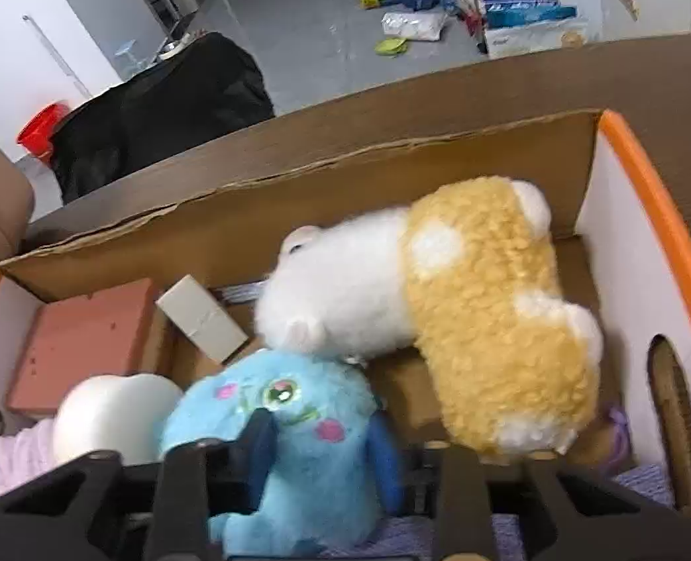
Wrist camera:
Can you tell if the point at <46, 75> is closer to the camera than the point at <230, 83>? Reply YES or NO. NO
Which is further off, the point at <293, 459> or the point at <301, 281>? point at <301, 281>
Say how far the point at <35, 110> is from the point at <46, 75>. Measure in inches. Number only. 10
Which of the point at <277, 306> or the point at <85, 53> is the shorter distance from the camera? point at <277, 306>
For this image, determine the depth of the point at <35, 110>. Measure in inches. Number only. 91
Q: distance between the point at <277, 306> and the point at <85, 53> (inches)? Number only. 104
